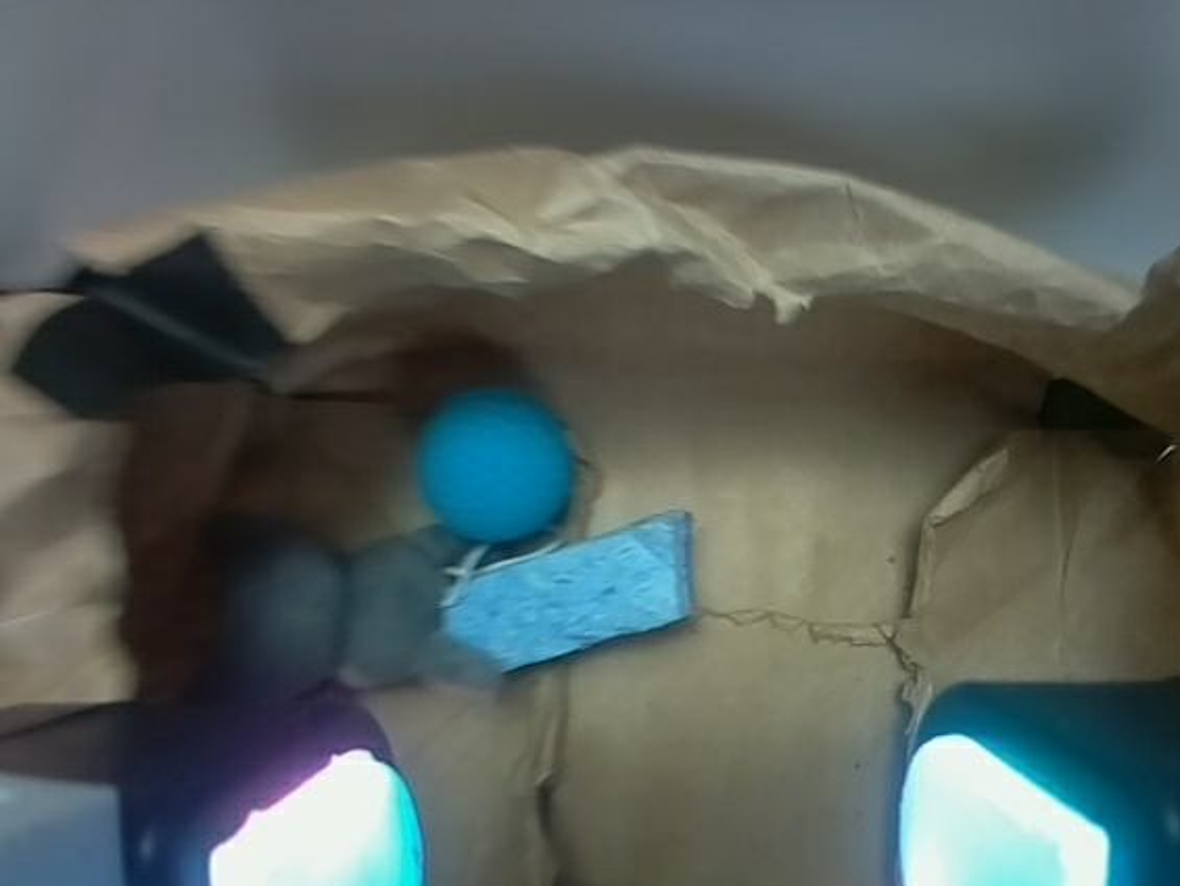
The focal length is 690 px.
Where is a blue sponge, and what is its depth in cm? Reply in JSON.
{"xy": [535, 611], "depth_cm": 18.0}
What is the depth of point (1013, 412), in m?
0.212
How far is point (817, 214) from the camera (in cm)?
12.0
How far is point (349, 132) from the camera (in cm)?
21.8
